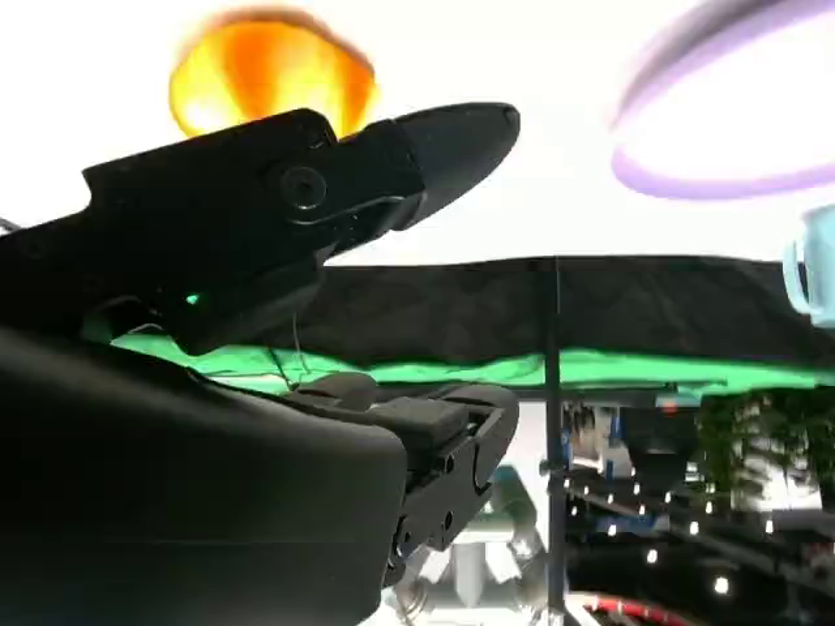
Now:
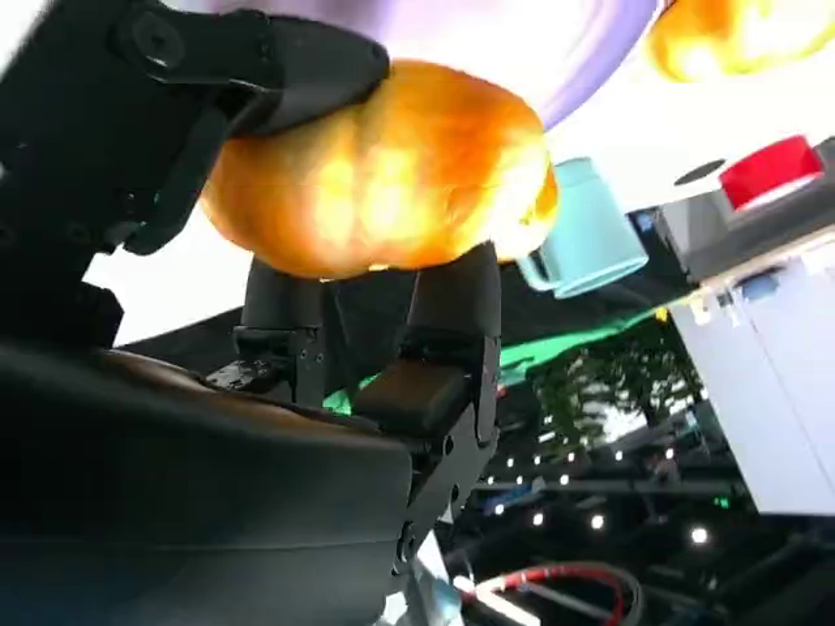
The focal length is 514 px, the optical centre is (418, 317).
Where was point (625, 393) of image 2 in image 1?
[803, 462]
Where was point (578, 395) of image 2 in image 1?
[743, 445]
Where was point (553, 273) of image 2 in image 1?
[817, 295]
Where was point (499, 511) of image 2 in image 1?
[611, 532]
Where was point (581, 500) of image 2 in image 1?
[708, 556]
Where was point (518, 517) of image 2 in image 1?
[634, 546]
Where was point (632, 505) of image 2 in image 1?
[767, 585]
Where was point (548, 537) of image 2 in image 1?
[660, 579]
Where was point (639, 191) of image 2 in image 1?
out of view
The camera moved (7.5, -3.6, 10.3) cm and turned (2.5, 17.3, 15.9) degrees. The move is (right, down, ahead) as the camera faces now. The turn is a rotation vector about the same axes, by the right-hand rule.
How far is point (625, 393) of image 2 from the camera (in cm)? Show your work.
In image 1: (803, 462)
Lens distortion: small
With the camera's turn undone = (803, 462) rotated by (-2.5, -17.3, -15.9) degrees = (626, 386)
Shift in y = 386 - 393 = -7 px, too small to triangulate
Estimated depth ≈ 395.2 cm
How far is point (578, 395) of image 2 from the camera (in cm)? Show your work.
In image 1: (743, 445)
Lens distortion: small
With the camera's turn undone = (743, 445) rotated by (-2.5, -17.3, -15.9) degrees = (580, 387)
Shift in y = 387 - 395 = -8 px, too small to triangulate
Estimated depth ≈ 388.9 cm
